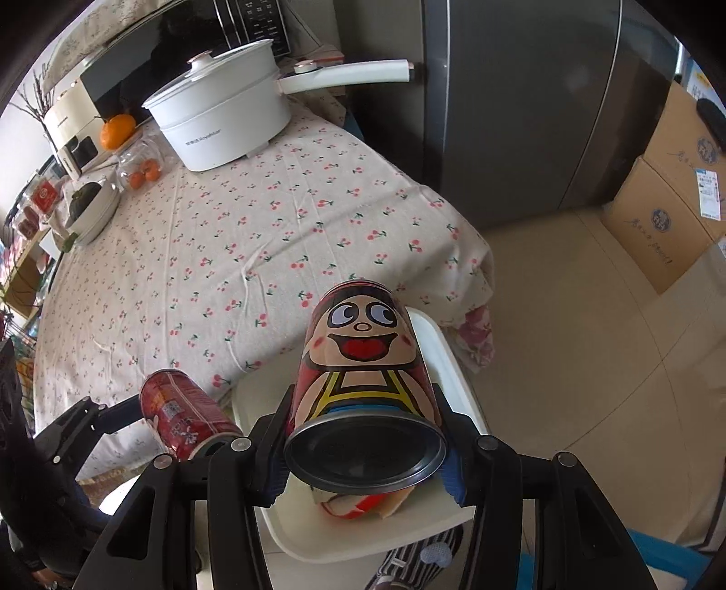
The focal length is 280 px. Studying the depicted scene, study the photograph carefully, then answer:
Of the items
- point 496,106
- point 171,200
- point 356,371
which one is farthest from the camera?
point 171,200

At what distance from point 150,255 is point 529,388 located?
0.696 metres

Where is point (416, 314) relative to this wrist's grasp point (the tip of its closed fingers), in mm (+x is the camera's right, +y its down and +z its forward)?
(50, -41, 148)

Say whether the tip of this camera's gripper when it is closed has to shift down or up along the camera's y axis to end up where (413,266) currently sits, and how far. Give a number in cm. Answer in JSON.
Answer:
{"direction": "up", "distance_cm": 8.4}

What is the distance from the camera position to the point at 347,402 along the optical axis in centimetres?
7.5

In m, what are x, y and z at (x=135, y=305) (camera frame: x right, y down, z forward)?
(-0.299, -0.018, 0.274)

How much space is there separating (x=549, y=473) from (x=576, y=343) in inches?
23.67

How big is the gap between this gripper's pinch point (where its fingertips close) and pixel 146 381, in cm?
15.1

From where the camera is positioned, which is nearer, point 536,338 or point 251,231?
point 251,231

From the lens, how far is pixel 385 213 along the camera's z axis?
270mm

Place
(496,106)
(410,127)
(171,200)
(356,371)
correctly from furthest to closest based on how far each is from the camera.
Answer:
(410,127) → (171,200) → (496,106) → (356,371)

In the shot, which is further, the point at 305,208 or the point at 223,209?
the point at 223,209

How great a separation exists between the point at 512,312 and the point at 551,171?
34.5cm

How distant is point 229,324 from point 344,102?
27.29 inches

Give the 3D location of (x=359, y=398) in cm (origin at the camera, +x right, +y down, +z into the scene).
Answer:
(-0.1, 2.2, 7.5)

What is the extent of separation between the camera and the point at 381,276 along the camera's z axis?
24.0 centimetres

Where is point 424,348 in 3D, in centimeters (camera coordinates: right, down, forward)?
(6.3, 3.1, 29.3)

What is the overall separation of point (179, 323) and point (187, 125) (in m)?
0.290

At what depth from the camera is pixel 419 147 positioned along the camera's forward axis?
44.6cm

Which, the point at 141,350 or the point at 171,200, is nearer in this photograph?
the point at 141,350

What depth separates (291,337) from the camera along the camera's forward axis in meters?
0.230

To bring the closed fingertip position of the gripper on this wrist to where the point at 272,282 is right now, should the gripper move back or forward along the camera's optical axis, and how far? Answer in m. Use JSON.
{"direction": "forward", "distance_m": 0.124}

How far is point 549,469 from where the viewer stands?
64 mm

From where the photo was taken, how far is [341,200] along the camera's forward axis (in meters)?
0.289

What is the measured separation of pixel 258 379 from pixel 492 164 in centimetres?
51.1

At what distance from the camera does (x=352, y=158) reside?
0.322 metres

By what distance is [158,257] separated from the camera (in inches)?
11.99
